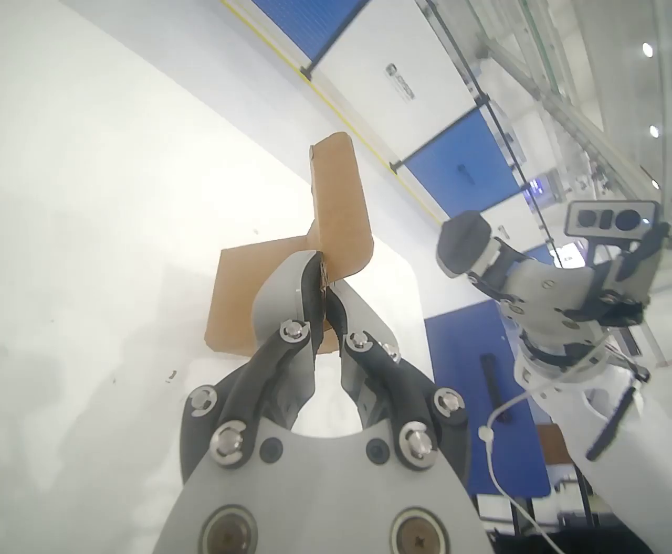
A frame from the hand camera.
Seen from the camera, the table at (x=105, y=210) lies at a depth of 233mm.
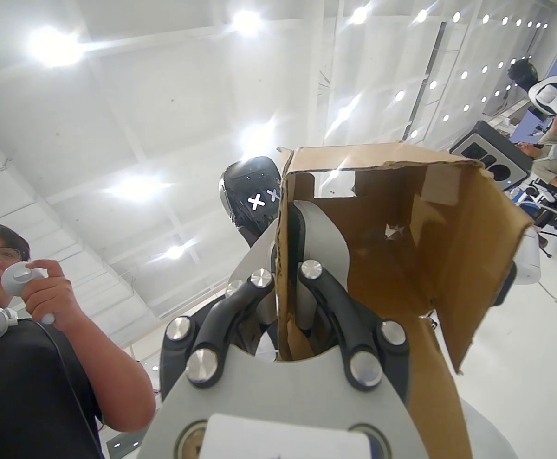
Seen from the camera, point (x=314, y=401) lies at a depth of 52mm.
